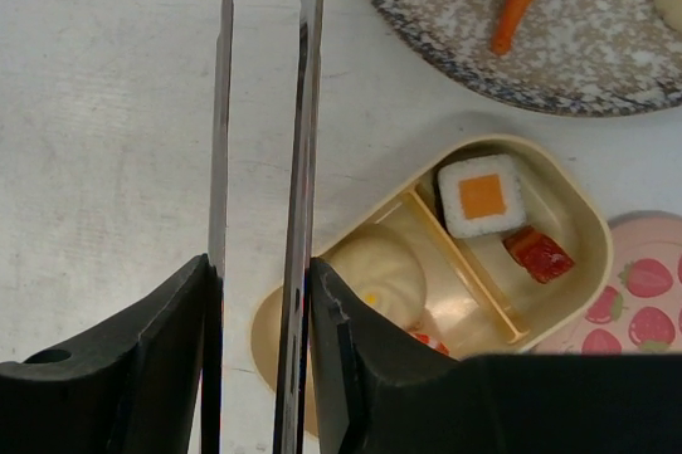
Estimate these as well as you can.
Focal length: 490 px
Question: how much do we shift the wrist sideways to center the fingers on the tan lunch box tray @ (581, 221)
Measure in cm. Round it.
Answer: right by 16 cm

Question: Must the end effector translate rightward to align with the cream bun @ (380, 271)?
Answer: yes

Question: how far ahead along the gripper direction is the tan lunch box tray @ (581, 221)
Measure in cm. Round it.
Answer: 7 cm

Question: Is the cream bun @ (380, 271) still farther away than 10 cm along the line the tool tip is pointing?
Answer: no

